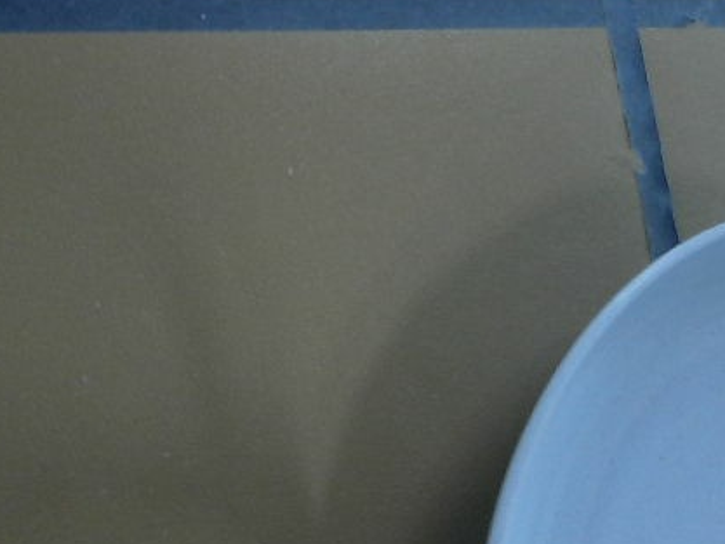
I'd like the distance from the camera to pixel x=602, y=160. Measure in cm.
21.1
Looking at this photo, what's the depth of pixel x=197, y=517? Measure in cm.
17.5
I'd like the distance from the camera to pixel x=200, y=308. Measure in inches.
7.1
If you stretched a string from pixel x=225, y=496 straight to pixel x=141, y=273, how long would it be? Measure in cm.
5.1
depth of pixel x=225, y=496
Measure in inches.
7.0
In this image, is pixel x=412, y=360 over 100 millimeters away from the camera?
Yes.
